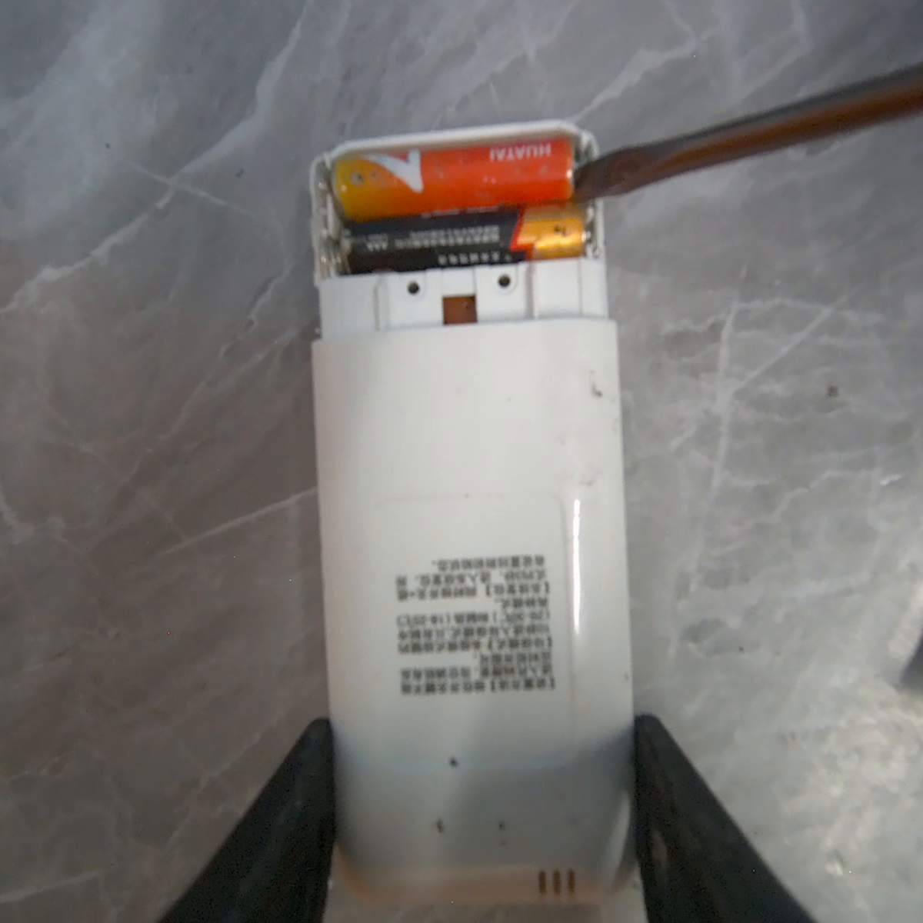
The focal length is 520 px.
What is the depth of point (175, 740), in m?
0.125
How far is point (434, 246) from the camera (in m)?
0.090
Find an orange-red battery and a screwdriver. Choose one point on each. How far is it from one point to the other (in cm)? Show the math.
Orange-red battery: at (453, 179), depth ~ 8.9 cm
Screwdriver: at (885, 88), depth ~ 8.8 cm
Difference in the image plane ~ 7.5 cm
Depth difference = 8.9 - 8.8 = 0.1 cm
Total distance = sqrt(difference in the image plane**2 + depth difference**2) = sqrt(7.5**2 + 0.1**2) = 7.5 cm
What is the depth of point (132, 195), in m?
0.124
